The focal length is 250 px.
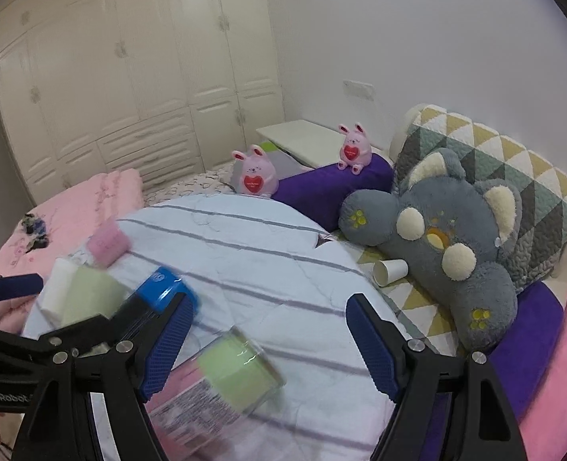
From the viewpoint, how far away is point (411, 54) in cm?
72.4

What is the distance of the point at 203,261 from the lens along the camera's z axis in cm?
32.1

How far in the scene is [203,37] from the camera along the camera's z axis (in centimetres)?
134.0

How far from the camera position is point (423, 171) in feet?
2.062

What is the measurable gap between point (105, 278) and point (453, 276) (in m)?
0.685

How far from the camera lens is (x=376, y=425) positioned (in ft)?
0.490

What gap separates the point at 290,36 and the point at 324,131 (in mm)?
787

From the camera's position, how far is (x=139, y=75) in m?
1.294

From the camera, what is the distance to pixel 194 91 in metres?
1.571

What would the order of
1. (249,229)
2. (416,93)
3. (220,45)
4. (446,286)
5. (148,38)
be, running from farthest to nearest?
(220,45), (148,38), (416,93), (446,286), (249,229)

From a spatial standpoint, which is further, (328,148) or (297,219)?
(328,148)

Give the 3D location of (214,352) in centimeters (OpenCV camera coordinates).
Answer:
(-5.0, 9.0, 15.9)

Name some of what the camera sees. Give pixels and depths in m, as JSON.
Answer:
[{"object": "grey plush koala", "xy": [452, 247], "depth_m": 0.504}]

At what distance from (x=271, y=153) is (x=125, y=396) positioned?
132.9cm

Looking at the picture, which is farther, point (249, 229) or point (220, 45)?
point (220, 45)

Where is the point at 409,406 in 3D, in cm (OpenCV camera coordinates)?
(3.6, 4.8, 4.8)

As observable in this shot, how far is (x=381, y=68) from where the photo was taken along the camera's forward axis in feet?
2.975

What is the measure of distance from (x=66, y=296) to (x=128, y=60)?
1818 millimetres
